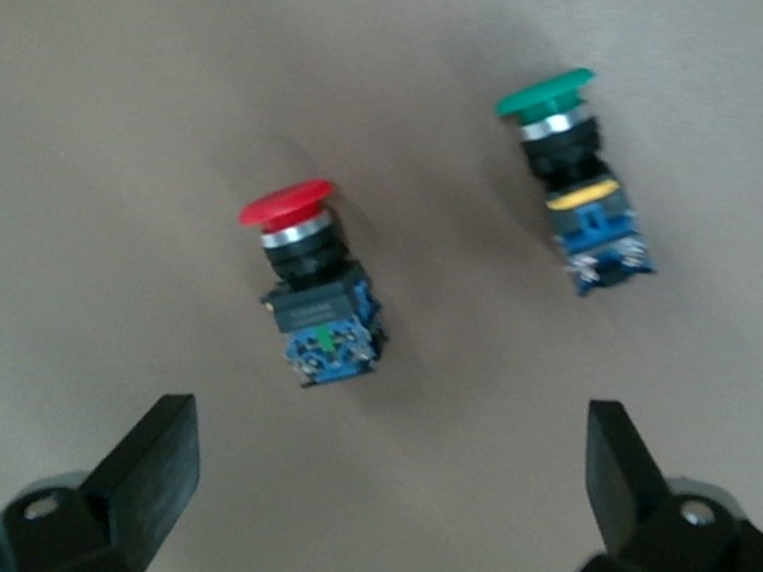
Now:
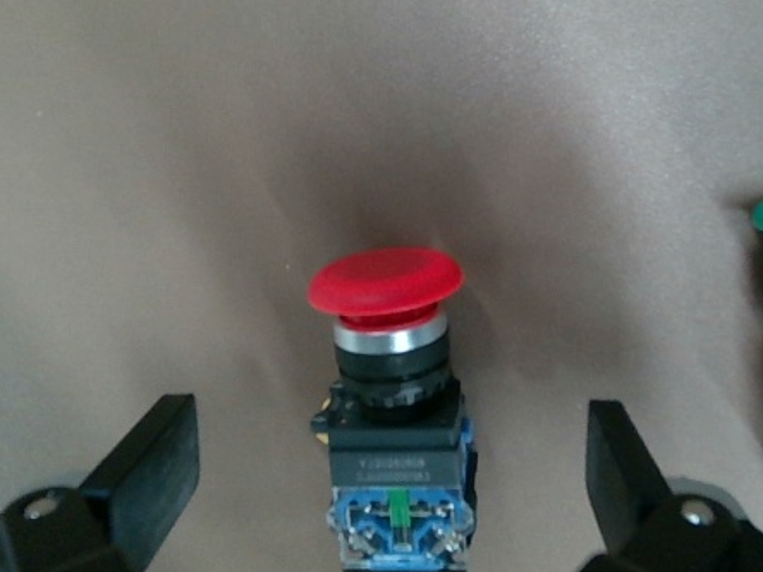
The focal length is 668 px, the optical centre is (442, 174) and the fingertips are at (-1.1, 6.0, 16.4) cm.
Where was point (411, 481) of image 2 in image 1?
[325, 319]
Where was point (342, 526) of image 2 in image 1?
[294, 359]
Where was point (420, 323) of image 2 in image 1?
[306, 220]
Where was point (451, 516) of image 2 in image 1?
[356, 337]
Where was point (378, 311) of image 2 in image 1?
[276, 217]
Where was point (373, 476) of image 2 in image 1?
[302, 322]
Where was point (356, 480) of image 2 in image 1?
[293, 326]
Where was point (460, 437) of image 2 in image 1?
[353, 287]
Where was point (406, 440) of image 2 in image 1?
[315, 294]
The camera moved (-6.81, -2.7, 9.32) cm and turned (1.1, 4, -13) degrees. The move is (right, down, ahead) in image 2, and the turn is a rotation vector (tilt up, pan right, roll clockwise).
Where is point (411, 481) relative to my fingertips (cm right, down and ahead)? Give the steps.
Match in image 1: (325, 319)
Lens distortion: small
Without the rotation = (325, 319) rotated by (-1.1, -4, 13) degrees = (244, 299)
Shift in y = 299 - 481 = -182 px
Pixels from centre = 299 - 174 = 125 px
Depth = (focal length * move down - pixels from centre * move ahead) / shift = (668 * (-2.7) - 125 * 9.32) / (-182) = (-1803.6 - 1165) / (-182) = -2968.6 / (-182) = 16.3 cm
Right of the camera = (x - centre x) * depth / focal length = (411 - 442) * 16.3 / 668 = -0.8 cm
Down from the camera = (y - centre y) * depth / focal length = (481 - 174) * 16.3 / 668 = 7.5 cm
From the fingertips = (right, down, depth) - fingertips = (-0.8, 7.5, 16.3) - (-1.1, 6.0, 16.4) = (0.3, 1.5, -0.1) cm
Between the fingers? maybe
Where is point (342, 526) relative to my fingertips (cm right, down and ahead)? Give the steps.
Match in image 1: (294, 359)
Lens distortion: small
Without the rotation = (294, 359) rotated by (-1.1, -4, 13) degrees = (203, 332)
Shift in y = 332 - 526 = -194 px
Pixels from centre = 332 - 174 = 158 px
Depth = (focal length * move down - pixels from centre * move ahead) / shift = (668 * (-2.7) - 158 * 9.32) / (-194) = (-1803.6 - 1472.56) / (-194) = -3276.16 / (-194) = 16.9 cm
Right of the camera = (x - centre x) * depth / focal length = (342 - 442) * 16.9 / 668 = -2.5 cm
Down from the camera = (y - centre y) * depth / focal length = (526 - 174) * 16.9 / 668 = 8.9 cm
From the fingertips = (right, down, depth) - fingertips = (-2.5, 8.9, 16.9) - (-1.1, 6.0, 16.4) = (-1.4, 2.9, 0.5) cm
Between the fingers? no
